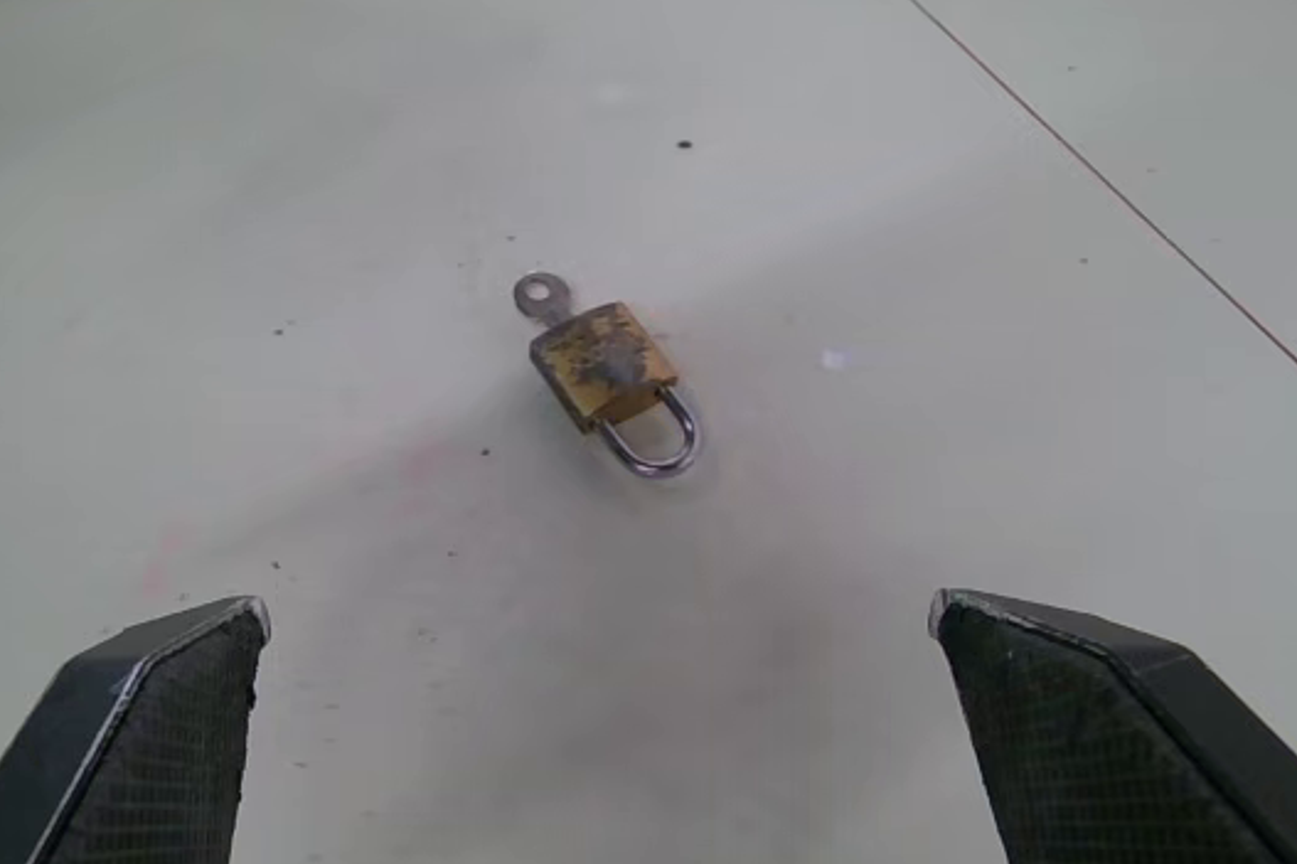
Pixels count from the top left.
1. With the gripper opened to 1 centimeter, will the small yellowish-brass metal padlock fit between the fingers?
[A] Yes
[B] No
B
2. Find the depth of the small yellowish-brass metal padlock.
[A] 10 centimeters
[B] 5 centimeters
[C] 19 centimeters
C
